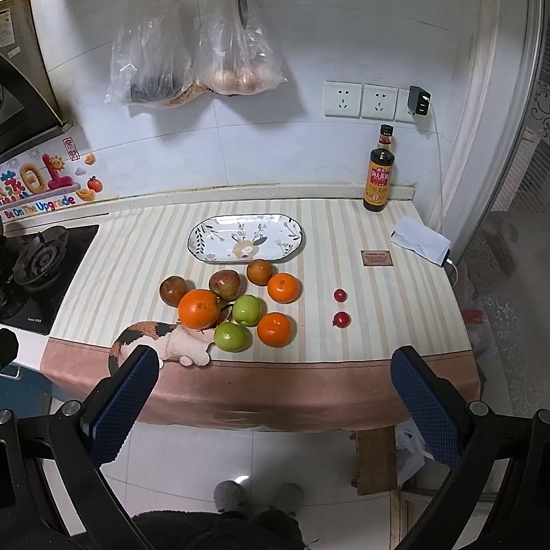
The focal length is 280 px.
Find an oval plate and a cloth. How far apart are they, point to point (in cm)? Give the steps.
Oval plate: pixel (271, 236), depth ~ 69.6 cm
Cloth: pixel (411, 234), depth ~ 65.4 cm
Gap across the image ~ 35.4 cm
Depth gap = 69.6 - 65.4 = 4.2 cm
Total distance = sqrt(gap across the image**2 + depth gap**2) = sqrt(35.4**2 + 4.2**2) = 35.6 cm
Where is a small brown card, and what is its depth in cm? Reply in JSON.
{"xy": [370, 256], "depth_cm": 64.6}
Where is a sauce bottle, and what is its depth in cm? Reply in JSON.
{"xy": [380, 158], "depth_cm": 62.6}
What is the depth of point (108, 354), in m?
0.514
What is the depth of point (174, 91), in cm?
48.7
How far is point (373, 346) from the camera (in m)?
0.503
